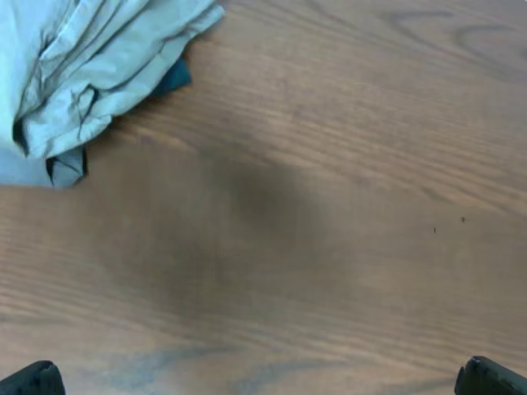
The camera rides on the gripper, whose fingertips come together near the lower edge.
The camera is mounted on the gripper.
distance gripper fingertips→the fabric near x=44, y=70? 30.6 centimeters
